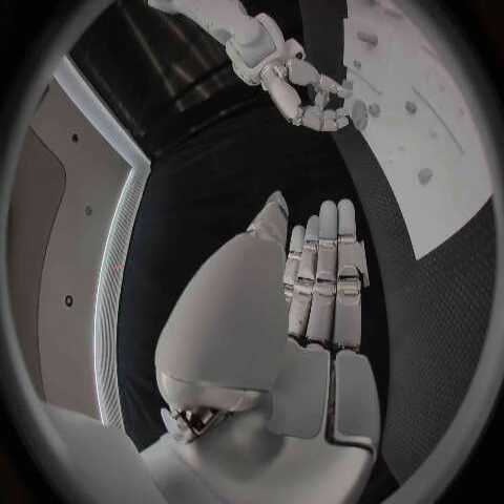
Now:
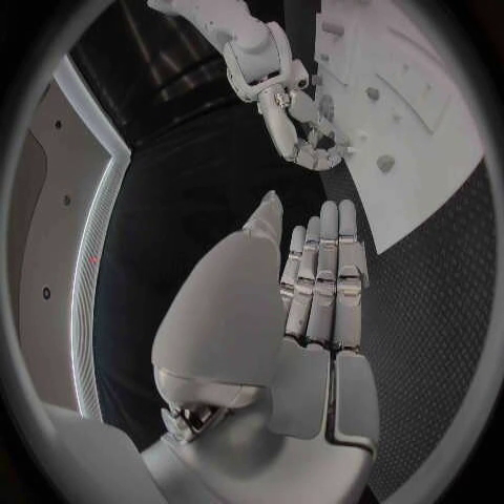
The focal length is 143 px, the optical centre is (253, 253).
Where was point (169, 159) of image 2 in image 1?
[189, 167]
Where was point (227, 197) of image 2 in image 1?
[252, 204]
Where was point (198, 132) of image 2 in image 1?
[217, 140]
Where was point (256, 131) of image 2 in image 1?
[276, 136]
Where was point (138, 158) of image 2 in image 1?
[157, 167]
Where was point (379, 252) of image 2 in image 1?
[418, 258]
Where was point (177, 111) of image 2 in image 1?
[194, 120]
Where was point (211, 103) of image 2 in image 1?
[226, 110]
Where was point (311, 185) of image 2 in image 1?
[336, 188]
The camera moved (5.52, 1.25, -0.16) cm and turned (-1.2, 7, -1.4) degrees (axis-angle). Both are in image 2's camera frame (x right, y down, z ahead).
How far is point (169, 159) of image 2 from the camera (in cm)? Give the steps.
Same point in image 1: (189, 167)
Lens distortion: too large to triangulate
Depth ≈ 112.8 cm
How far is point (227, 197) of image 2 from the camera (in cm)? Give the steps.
Same point in image 1: (252, 204)
Lens distortion: too large to triangulate
Depth ≈ 79.8 cm
